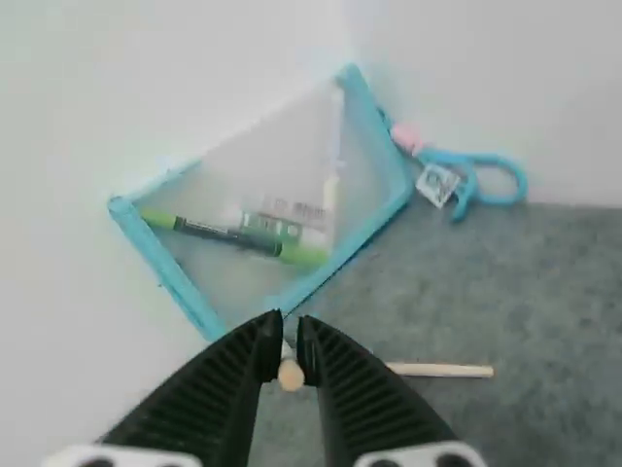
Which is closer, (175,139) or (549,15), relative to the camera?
(549,15)

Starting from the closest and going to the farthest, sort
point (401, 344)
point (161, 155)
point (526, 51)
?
point (401, 344), point (526, 51), point (161, 155)

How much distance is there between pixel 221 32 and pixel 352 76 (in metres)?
0.095

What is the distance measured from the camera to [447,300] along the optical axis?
23.7 centimetres

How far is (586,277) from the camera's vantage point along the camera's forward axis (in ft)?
0.697

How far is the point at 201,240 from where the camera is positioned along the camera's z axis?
0.882 ft

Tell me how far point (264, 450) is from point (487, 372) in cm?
10.5

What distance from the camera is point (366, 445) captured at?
0.080 metres

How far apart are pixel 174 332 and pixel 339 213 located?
0.136 meters

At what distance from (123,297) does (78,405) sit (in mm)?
68

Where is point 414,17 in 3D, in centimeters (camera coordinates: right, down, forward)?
(6.0, -13.9, 28.3)

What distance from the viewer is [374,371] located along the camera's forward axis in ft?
0.322

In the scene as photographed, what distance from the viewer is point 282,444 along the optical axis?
200mm

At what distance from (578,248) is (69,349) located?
0.289 metres

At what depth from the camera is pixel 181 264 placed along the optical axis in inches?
10.32

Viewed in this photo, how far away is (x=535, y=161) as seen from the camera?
27.1 centimetres

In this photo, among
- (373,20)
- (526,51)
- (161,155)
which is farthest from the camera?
(373,20)

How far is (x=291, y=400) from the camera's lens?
220 mm

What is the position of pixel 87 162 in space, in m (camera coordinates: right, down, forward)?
(-0.135, -0.041, 0.254)

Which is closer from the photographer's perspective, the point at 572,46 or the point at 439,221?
the point at 572,46

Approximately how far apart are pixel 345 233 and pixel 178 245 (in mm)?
114

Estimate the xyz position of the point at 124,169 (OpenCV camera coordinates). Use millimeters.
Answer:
(-117, -38, 263)

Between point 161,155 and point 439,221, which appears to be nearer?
point 161,155
